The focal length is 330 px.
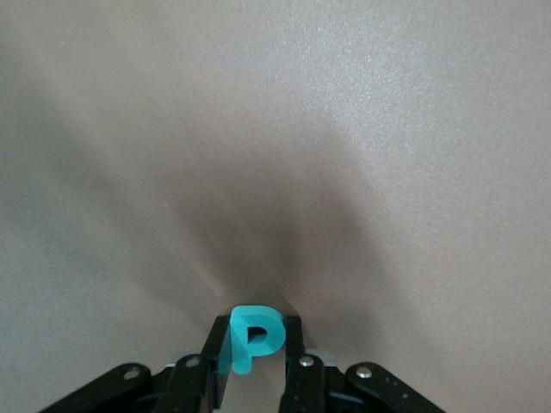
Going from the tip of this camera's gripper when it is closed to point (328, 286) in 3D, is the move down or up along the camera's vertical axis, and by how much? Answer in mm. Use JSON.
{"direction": "up", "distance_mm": 28}

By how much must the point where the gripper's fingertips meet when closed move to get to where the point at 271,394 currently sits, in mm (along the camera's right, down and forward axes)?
(7, 29, 0)

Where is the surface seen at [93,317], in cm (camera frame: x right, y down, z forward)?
(-9.0, 5.2, 16.1)

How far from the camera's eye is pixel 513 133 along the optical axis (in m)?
0.131

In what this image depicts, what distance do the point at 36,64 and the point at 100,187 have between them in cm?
5.5

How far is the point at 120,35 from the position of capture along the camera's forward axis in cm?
13.2

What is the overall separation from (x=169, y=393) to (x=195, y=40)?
0.410ft

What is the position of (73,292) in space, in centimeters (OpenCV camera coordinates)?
(-9.8, 4.0, 15.9)

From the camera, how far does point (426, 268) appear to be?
0.146 meters

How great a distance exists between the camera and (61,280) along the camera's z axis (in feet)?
0.518

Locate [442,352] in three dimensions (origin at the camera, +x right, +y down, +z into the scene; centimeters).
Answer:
(7.7, 6.6, 15.4)

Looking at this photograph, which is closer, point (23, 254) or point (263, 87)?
point (263, 87)

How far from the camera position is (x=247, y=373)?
0.533 ft

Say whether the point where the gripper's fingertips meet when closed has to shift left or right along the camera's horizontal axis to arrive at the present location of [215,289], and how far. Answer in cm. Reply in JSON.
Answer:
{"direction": "left", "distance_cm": 1.9}

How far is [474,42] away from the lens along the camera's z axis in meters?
0.125

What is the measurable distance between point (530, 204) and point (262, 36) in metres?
0.129

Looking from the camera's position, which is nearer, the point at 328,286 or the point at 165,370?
the point at 165,370

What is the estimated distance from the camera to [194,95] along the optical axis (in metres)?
0.136

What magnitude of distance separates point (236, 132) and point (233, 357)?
0.325ft

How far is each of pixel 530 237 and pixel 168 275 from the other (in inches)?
6.27

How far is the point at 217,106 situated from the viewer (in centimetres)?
13.6

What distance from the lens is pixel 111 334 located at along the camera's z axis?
0.533 ft

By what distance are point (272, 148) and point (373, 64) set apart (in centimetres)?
5.1

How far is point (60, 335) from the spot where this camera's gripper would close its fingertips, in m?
0.098
